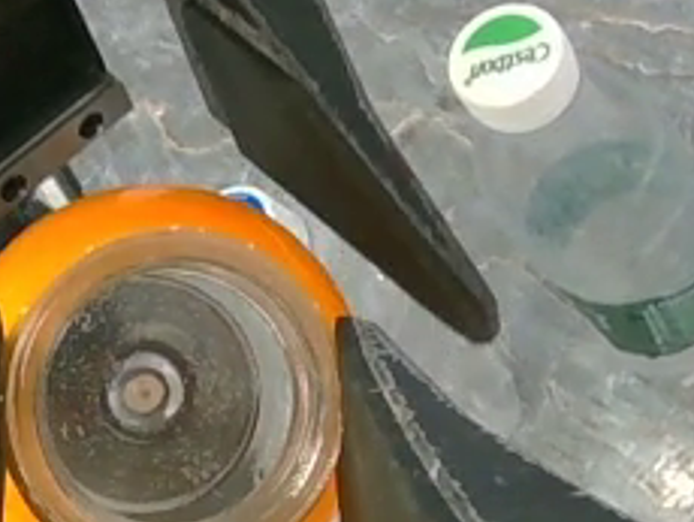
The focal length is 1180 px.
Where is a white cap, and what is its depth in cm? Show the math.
Location: (511, 58)
Edges: (477, 19), (552, 118)
Apparent span = √((552 − 477)² + (118 − 19)²) = 124 px
True span ≈ 3.3 cm
Depth = focal length × true span / apparent span = 1180 × 3.3 / 124 = 31.4 cm
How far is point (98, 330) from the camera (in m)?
0.15
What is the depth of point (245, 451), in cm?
15.1
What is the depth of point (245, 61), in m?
0.20
